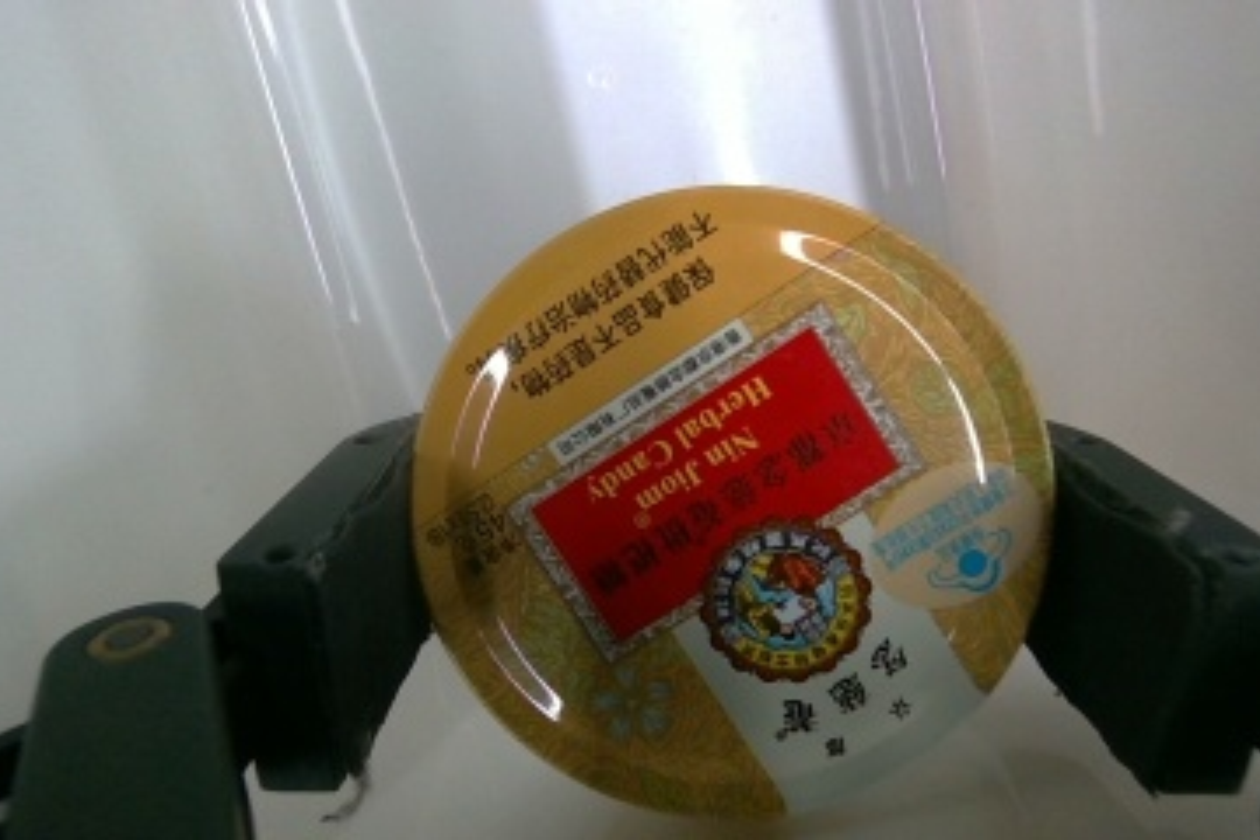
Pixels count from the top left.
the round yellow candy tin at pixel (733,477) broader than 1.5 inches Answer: Yes
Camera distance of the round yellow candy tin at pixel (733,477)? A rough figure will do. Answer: 8 centimetres
